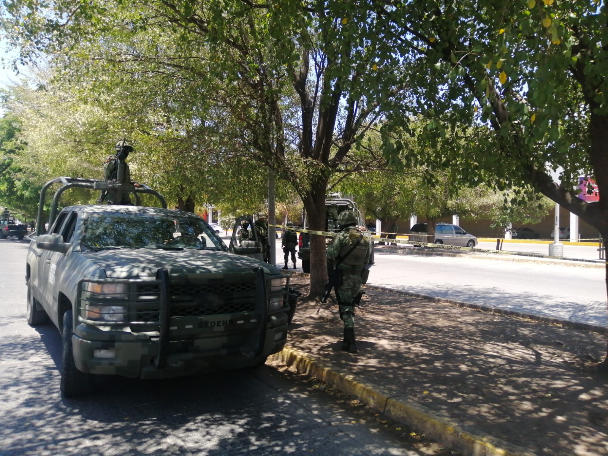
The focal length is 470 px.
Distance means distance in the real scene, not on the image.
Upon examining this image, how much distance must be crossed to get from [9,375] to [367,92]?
5.08 meters

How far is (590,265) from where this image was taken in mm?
17344

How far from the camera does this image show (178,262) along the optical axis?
14.5ft

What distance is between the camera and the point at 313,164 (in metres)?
8.62

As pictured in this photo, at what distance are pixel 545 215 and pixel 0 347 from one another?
78.1ft

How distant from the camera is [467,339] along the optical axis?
6801 millimetres

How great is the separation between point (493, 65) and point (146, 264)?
3.74 meters

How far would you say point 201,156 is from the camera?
8.24 meters

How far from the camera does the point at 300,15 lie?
661cm

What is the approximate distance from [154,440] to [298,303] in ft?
19.3

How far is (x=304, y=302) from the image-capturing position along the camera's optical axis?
9602 mm

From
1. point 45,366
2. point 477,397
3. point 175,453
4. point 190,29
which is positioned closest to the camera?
point 175,453

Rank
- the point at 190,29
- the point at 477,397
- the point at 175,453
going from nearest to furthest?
the point at 175,453, the point at 477,397, the point at 190,29

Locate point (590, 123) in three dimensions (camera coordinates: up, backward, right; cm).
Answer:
(118, -534, 324)

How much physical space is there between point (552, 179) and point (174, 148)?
259 inches

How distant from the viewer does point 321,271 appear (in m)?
9.56

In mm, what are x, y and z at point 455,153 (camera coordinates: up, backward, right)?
(1019, -6480, 2073)

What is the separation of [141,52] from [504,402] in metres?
9.14

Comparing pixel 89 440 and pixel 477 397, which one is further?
pixel 477 397

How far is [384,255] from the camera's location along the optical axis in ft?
79.2

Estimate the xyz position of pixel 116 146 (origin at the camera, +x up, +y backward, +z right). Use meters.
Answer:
(1.36, -7.91, -3.13)

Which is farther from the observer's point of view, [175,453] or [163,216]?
[163,216]

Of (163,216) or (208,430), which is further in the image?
(163,216)
